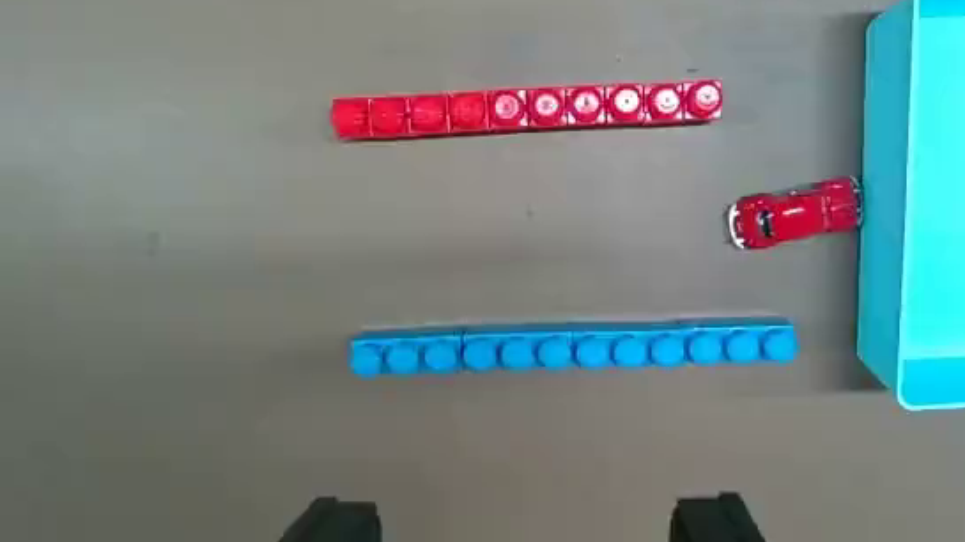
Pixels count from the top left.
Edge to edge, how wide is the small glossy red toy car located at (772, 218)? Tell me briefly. About 42 millimetres.
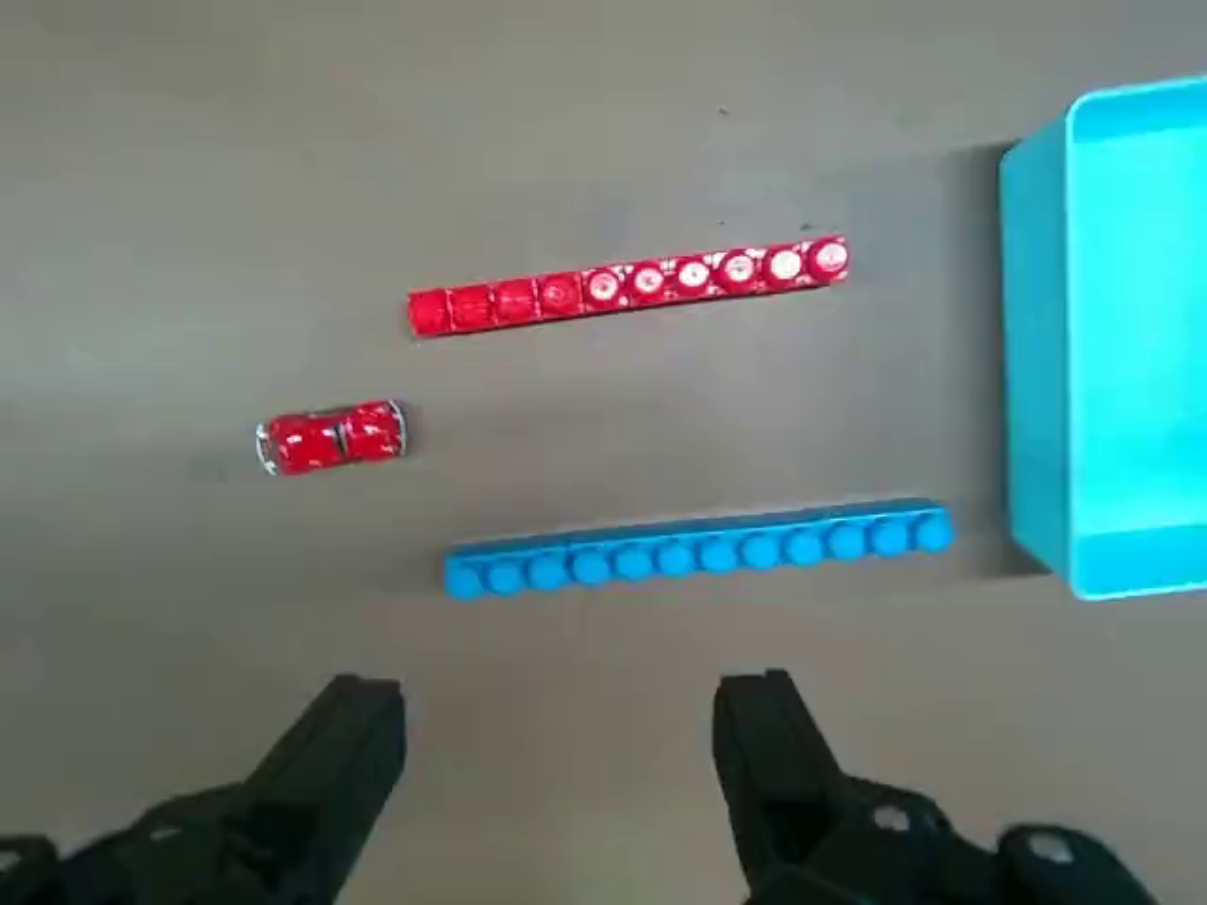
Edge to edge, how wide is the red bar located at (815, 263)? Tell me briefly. About 31 millimetres.
